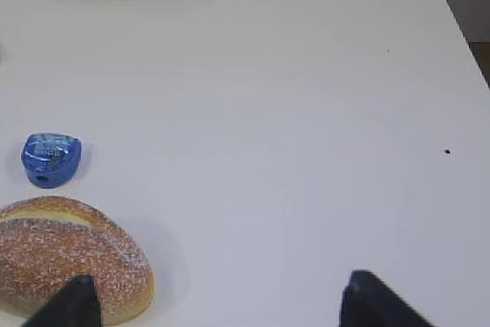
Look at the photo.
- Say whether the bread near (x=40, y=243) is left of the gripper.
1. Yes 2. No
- 1
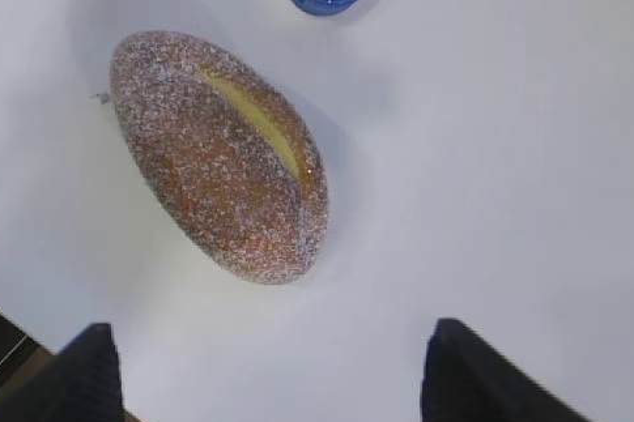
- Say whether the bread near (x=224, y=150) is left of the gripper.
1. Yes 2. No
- 1
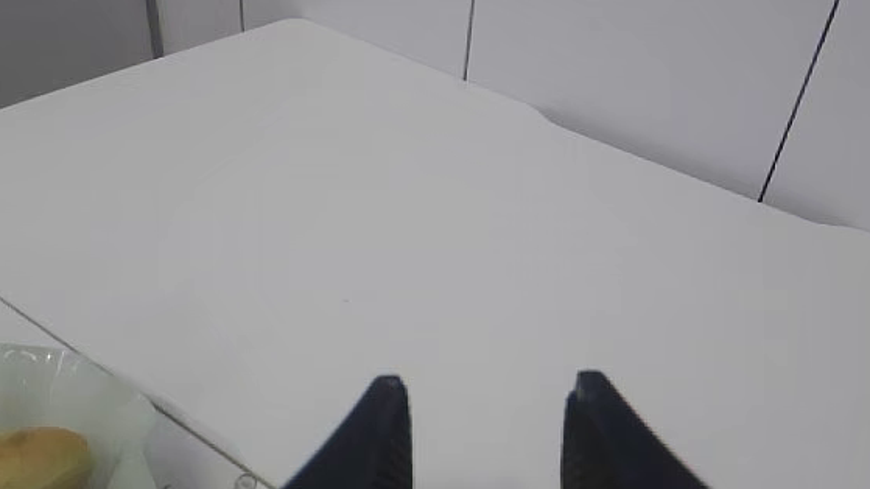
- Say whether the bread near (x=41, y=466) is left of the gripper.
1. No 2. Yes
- 2
